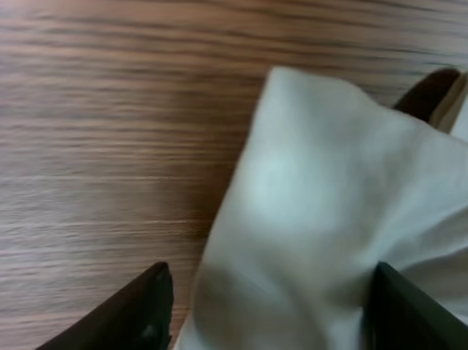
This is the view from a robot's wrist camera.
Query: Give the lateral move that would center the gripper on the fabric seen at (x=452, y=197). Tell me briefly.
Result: Looks like 0.056 metres to the right.
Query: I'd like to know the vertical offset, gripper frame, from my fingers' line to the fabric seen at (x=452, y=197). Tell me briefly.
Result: Should be 0.013 metres up.
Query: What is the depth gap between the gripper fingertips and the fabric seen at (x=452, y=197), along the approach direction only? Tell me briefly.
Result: 0.022 metres or so.
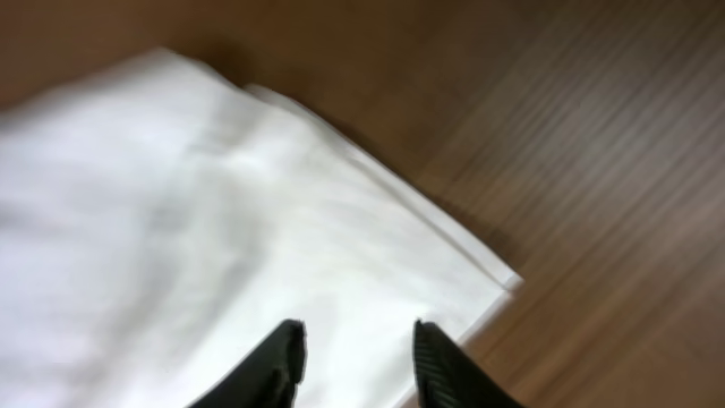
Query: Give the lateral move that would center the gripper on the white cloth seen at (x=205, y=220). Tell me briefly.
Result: Looks like 0.067 metres to the left.
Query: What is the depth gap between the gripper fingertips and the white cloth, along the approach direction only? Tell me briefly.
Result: 0.069 metres or so.
